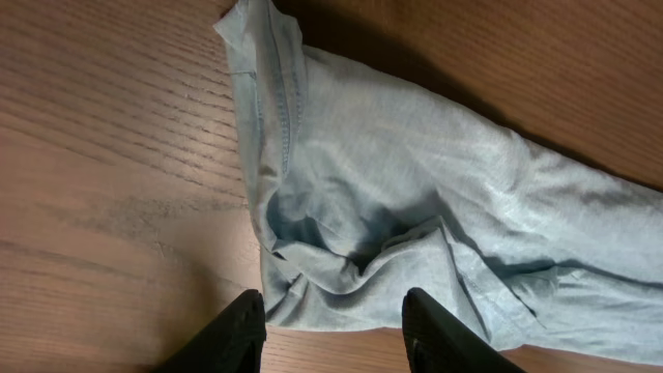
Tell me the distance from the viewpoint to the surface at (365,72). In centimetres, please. Around 16.3 centimetres.
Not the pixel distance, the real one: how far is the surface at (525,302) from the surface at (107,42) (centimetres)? approx 30.5 centimetres
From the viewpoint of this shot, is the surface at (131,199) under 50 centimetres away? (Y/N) Y
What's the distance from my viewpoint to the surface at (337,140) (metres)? I'd say 0.177 metres.
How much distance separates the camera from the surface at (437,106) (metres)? The surface at (437,106) sits about 0.172 metres away.
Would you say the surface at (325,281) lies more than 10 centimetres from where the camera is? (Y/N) Y
